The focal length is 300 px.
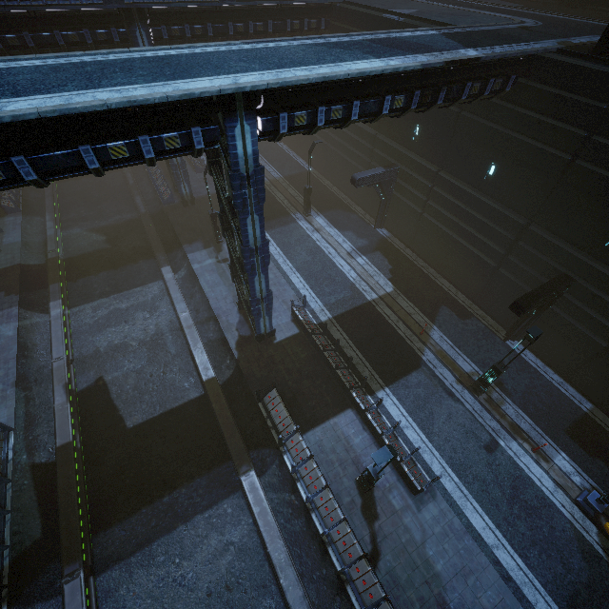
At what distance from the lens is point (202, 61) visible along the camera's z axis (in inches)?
352

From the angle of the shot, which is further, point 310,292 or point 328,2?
point 328,2

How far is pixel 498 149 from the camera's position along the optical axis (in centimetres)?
1501

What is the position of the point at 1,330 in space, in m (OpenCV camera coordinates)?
(-16.89, 1.46, 16.97)

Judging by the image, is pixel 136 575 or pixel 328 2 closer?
pixel 136 575

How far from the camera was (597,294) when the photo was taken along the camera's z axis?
1341cm

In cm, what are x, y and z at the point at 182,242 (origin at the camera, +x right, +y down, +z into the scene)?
(-899, -458, 2239)

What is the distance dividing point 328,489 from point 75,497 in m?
10.3

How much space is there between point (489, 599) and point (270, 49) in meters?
20.3

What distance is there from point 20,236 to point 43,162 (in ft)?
69.2

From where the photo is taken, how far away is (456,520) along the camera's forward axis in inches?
471

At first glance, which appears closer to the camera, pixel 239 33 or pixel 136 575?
pixel 136 575

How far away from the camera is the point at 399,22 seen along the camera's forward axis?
1689cm

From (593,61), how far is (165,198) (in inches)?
1041

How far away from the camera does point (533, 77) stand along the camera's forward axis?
498 inches

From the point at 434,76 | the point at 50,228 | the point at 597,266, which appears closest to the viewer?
the point at 434,76

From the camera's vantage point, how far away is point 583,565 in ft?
36.8

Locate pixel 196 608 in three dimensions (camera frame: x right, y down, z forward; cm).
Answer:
(-388, 1092, 1094)

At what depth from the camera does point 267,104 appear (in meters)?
8.52

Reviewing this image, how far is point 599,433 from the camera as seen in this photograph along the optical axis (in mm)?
14336

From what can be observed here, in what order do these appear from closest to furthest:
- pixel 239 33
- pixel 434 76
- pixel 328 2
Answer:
pixel 434 76 < pixel 239 33 < pixel 328 2

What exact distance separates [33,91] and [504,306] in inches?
842

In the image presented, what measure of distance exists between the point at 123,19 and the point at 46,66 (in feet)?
40.5
